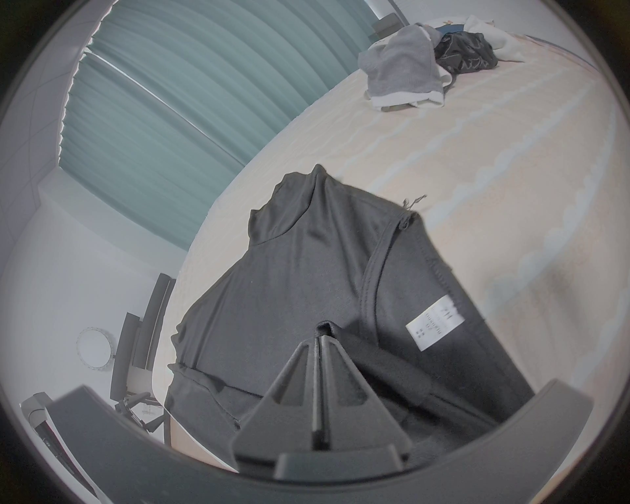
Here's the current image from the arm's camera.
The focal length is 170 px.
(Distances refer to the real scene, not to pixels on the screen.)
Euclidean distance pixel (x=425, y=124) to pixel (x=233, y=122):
155.8 centimetres
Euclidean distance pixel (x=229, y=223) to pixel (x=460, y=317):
60.1 centimetres
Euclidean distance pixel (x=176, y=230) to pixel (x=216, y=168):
117.8 centimetres
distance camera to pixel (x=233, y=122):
112.7 centimetres
